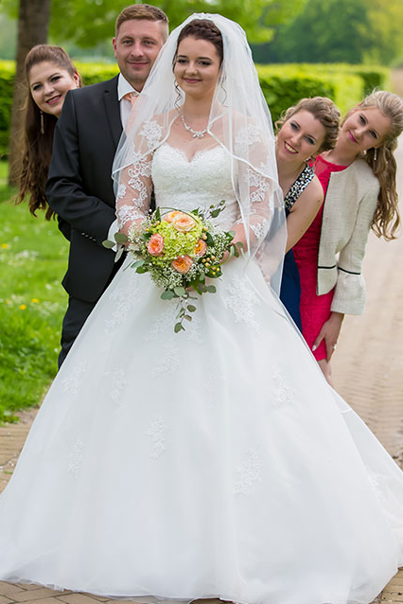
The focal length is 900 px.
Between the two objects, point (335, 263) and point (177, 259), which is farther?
point (335, 263)

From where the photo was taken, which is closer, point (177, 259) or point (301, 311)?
point (177, 259)

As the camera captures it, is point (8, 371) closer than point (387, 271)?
Yes

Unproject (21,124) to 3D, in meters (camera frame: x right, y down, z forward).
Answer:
(-1.00, -0.99, 5.01)

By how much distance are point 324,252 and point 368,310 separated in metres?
5.11

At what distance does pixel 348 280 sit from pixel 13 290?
16.0ft

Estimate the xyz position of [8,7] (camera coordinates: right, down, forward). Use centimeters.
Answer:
(-624, -950, 2890)

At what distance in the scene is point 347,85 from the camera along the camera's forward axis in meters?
25.1

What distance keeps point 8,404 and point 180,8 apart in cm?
2311

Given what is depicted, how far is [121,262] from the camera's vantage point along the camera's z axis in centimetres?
469

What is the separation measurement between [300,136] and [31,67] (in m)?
1.49

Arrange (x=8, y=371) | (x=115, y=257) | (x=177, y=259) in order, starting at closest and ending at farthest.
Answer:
1. (x=177, y=259)
2. (x=115, y=257)
3. (x=8, y=371)

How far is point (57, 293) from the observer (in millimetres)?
8954

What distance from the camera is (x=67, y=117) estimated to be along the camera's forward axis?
4.56 meters

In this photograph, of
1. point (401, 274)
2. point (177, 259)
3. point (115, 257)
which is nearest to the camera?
point (177, 259)

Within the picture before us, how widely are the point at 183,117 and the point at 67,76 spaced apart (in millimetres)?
910

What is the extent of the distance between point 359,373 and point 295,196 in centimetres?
342

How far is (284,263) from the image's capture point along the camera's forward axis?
474cm

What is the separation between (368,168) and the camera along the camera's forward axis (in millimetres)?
4686

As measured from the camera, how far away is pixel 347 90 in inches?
955

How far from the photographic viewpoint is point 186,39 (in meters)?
4.00

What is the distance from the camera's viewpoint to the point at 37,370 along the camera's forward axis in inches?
276

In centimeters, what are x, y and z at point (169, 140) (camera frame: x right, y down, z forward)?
(-15, -75, 418)
